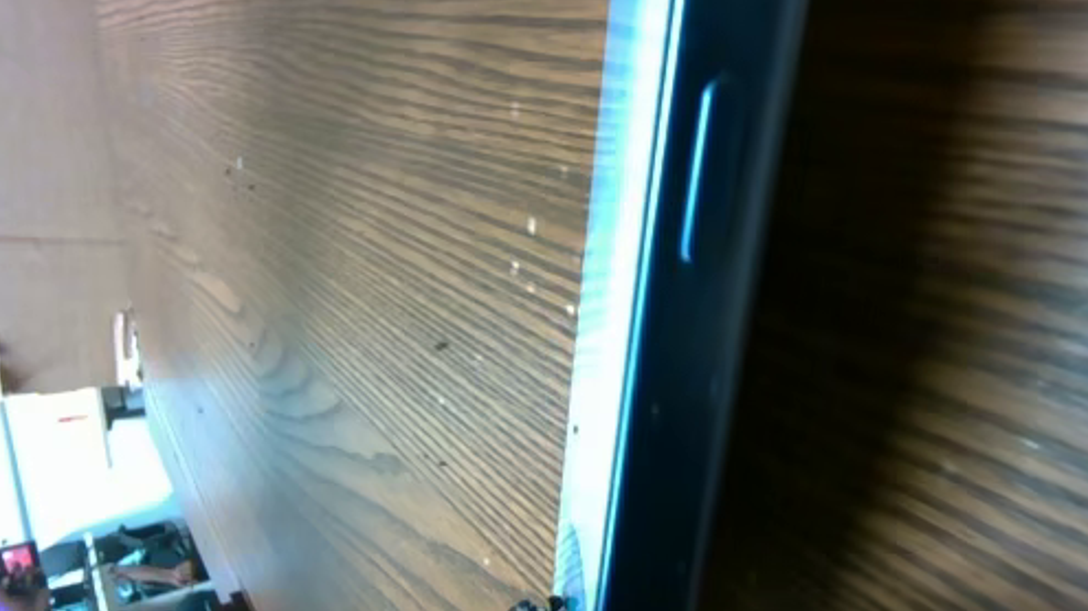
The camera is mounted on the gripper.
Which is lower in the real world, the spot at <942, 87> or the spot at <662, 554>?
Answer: spot at <942, 87>
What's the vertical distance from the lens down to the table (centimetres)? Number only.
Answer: 8.0
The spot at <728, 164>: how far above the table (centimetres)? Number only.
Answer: 3.3
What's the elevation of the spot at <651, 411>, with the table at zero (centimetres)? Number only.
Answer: 3.8
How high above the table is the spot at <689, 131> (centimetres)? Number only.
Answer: 3.5
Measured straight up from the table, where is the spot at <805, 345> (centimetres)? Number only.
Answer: 0.0
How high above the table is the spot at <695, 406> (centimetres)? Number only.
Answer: 3.5
